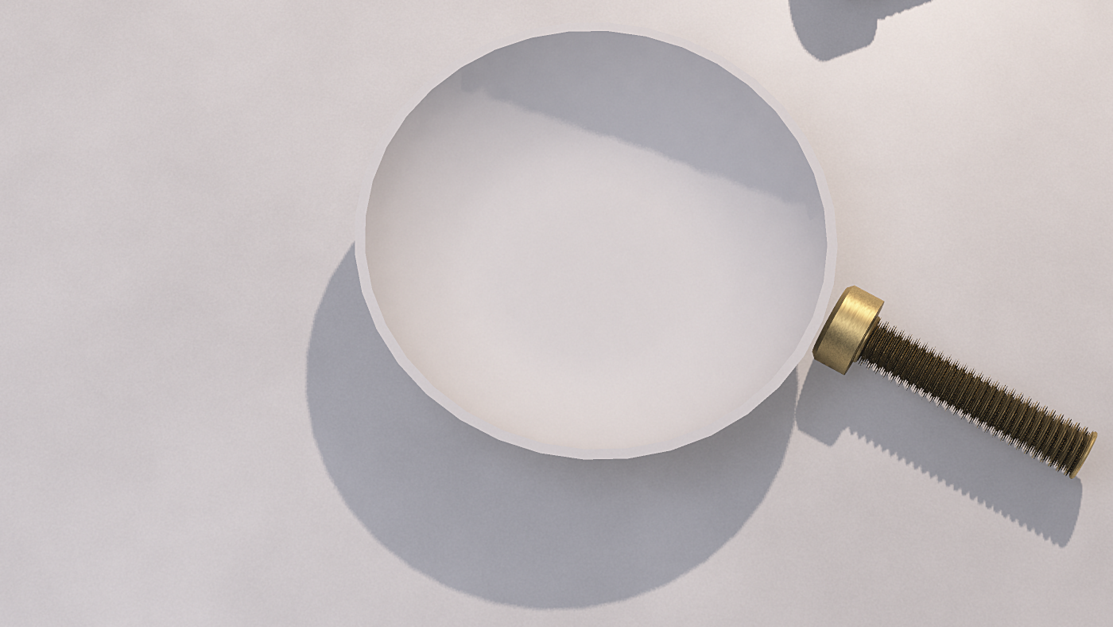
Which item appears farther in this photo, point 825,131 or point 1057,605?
point 825,131

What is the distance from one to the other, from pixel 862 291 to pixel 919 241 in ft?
0.133

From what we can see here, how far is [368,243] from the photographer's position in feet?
1.946

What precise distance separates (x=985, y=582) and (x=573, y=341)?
13.8cm

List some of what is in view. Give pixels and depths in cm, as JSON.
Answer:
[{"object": "bolt", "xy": [946, 381], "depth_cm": 59.2}]

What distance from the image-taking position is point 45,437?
599 millimetres

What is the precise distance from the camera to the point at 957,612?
0.585 m

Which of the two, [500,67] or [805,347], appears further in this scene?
[500,67]

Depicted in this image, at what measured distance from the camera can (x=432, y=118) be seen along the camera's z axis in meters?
0.616

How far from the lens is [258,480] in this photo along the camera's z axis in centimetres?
59.5

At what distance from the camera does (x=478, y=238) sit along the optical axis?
0.623m

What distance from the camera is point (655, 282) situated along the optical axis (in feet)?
2.029

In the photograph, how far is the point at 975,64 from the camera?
0.656m

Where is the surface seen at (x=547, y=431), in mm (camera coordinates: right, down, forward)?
(-3, 34, 584)

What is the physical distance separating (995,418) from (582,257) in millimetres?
131

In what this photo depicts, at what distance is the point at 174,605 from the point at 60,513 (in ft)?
0.144

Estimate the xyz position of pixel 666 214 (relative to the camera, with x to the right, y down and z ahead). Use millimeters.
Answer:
(34, -30, 627)
